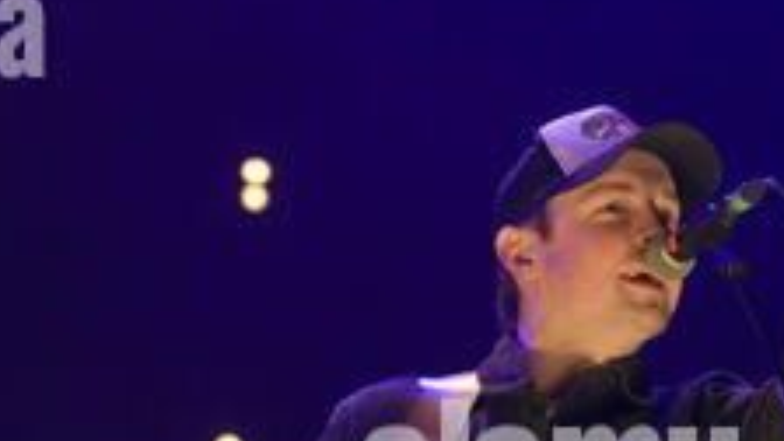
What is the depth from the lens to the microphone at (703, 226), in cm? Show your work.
Edge pixels: (649, 268), (770, 189)
True size parallel to the image plane ≈ 21.6 cm
Size in the image = √((770 - 649)² + (268 - 189)²) = 145 px
Focal length ≈ 3230 px
Distance = focal length × true size / size in the image = 3230 × 21.6 / 145 = 481.2 cm
